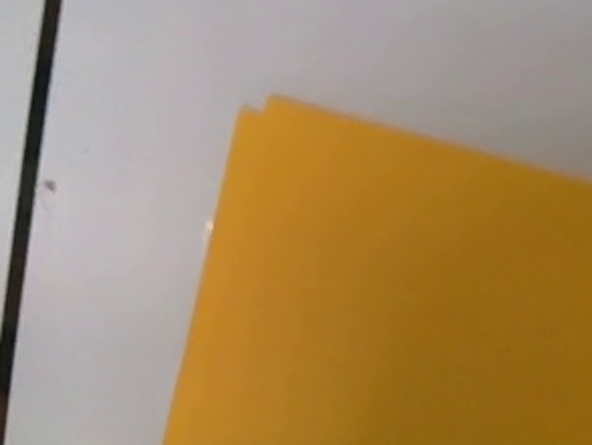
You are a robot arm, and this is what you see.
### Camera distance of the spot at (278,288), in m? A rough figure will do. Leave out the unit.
0.11

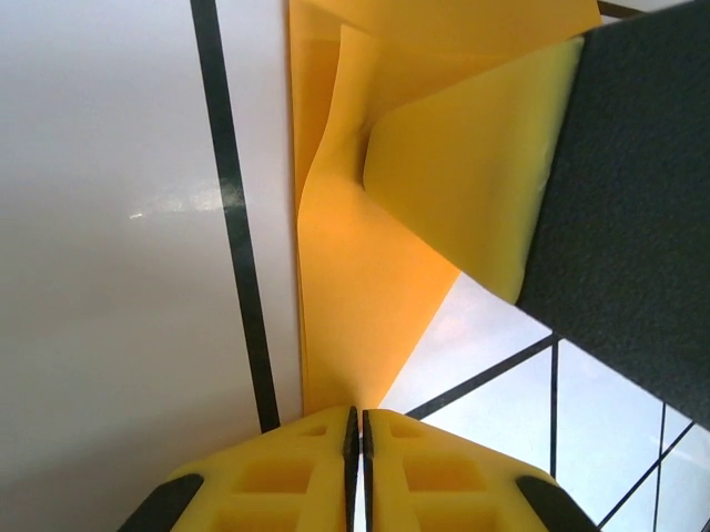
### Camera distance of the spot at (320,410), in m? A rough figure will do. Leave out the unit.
0.09

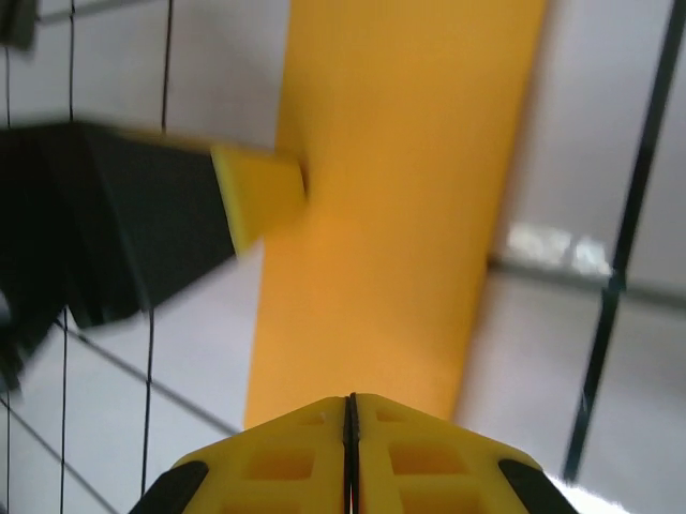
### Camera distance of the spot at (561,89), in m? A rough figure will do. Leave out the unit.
0.11

